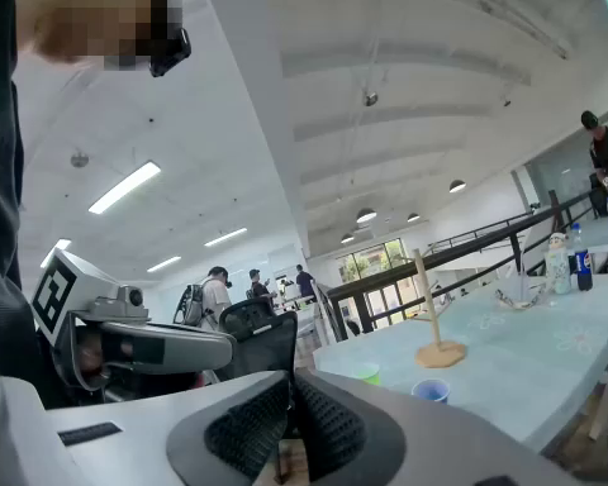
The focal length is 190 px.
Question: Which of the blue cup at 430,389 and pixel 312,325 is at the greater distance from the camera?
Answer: Pixel 312,325

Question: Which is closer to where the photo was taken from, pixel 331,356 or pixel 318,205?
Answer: Pixel 331,356

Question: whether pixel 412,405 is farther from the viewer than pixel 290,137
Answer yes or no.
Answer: No

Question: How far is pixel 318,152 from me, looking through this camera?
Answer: About 12.9 feet

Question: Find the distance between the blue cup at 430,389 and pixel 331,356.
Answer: About 1.7 feet

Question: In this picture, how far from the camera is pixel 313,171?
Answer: About 14.6 feet

